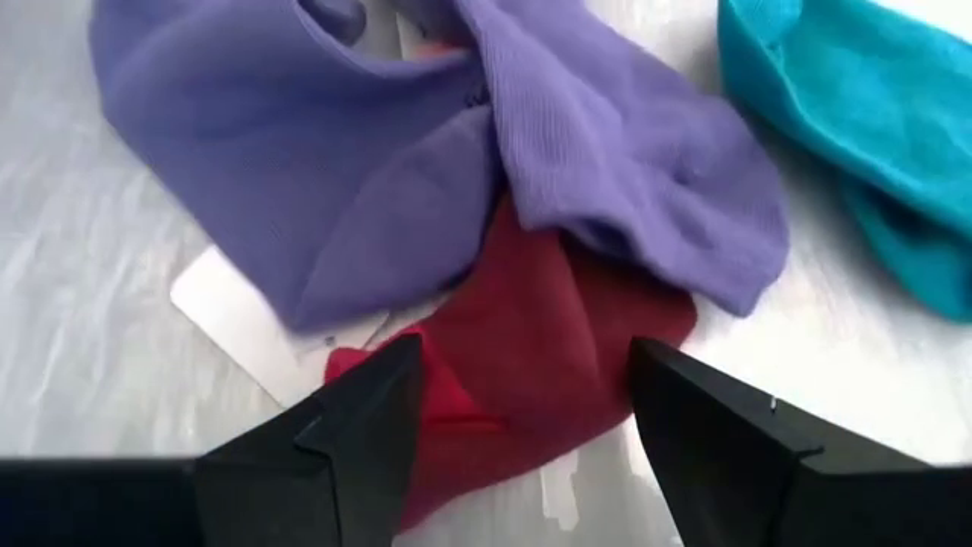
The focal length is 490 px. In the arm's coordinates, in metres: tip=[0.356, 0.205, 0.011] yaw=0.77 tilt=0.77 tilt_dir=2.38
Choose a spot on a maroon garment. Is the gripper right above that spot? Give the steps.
Maroon garment: pixel (524, 357)
Going straight down, the gripper lands at: (532, 354)
Error right in the image ≈ -0.001 m
Error up in the image ≈ -0.001 m
Image right, in the arm's axes = (cos(yaw), sin(yaw)) = (cos(0.77), sin(0.77)) = (0.718, 0.696)
Image up, in the arm's axes = (-sin(yaw), cos(yaw)) = (-0.696, 0.718)
Move = error right × image right + error up × image up = -0.001 × (0.718, 0.696) + (-0.001) × (-0.696, 0.718) = (0.000, -0.001) m
Goal = tip + move = (0.356, 0.205) + (0.000, -0.001) = (0.356, 0.204) m
Length of the move = √(0.000² + (-0.001)²) = 0.001 m
Lined up (within 0.02 m)? 0.001 < 0.02, so yes
